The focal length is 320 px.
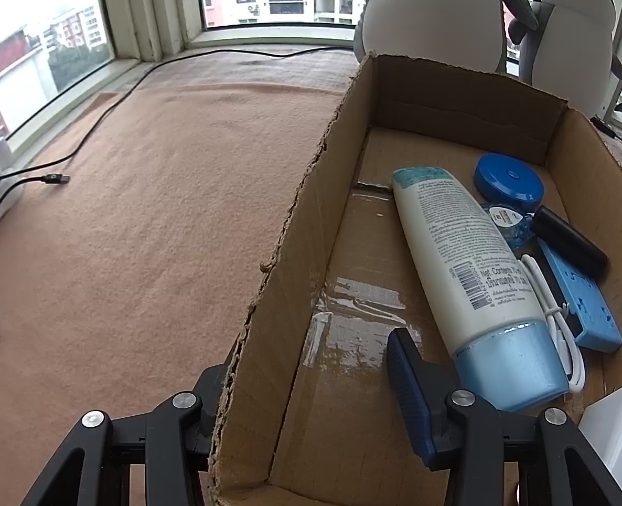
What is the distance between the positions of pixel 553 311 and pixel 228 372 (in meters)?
0.14

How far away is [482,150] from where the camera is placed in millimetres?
218

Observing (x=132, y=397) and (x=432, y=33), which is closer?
(x=132, y=397)

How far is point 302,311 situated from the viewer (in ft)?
0.39

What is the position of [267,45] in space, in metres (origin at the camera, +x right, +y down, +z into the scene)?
(-0.069, -0.312, 0.411)

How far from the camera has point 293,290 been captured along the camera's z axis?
104mm

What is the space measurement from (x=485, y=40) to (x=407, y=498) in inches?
15.03

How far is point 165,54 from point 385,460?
0.59 meters

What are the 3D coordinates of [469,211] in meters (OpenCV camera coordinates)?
(0.074, -0.019, 0.138)

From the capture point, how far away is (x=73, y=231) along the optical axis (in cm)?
18.4

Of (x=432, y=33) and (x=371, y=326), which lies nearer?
(x=371, y=326)

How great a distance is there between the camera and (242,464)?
0.228 ft

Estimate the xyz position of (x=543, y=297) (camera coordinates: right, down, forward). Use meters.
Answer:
(0.107, 0.021, 0.120)

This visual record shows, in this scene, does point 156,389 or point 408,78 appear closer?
point 156,389

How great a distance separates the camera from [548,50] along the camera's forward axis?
23.9 centimetres

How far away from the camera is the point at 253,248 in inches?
6.63

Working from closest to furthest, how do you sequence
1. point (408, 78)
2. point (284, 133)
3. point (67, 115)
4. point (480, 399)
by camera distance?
point (480, 399), point (408, 78), point (284, 133), point (67, 115)

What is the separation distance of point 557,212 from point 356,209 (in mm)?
144

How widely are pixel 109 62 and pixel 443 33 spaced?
1.601 ft

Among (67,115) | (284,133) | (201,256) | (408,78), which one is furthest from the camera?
(67,115)

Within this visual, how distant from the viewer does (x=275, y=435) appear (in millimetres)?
99

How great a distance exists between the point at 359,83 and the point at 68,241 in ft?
0.71

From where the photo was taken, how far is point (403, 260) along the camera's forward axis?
155 mm
